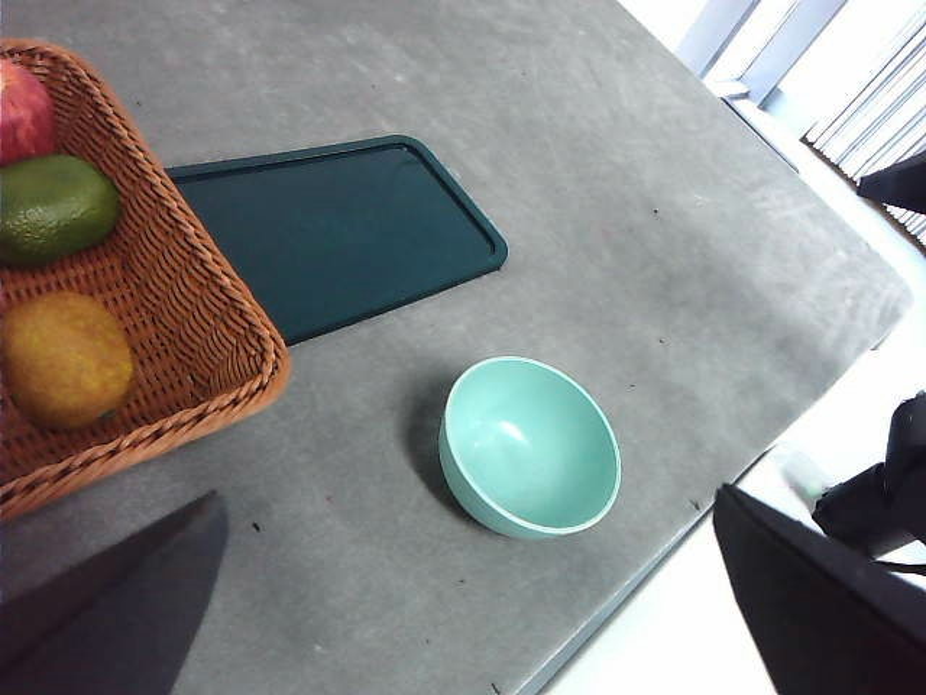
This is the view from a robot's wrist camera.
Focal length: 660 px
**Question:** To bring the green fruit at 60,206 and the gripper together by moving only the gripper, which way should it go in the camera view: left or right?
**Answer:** left

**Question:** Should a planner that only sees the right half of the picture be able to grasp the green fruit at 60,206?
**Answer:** no

